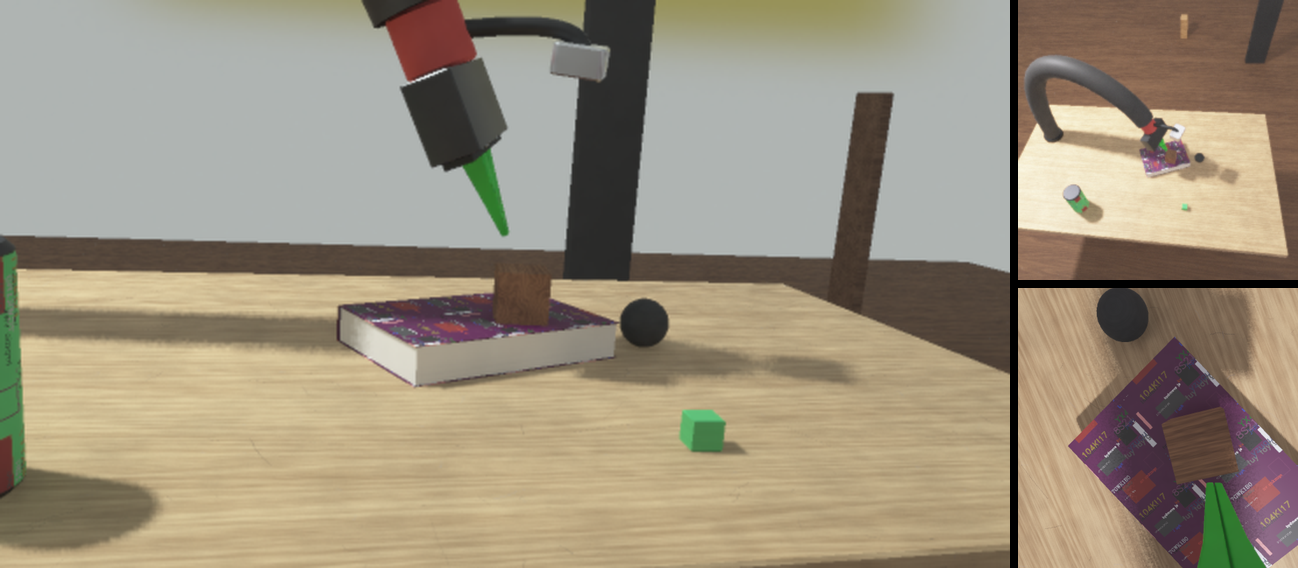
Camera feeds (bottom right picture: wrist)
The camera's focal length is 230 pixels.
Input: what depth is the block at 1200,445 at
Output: about 0.150 meters
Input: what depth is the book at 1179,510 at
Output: about 0.202 meters
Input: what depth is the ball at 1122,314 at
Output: about 0.181 meters
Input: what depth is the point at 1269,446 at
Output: about 0.180 meters
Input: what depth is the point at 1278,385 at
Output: about 0.200 meters
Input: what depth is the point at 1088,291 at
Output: about 0.225 meters
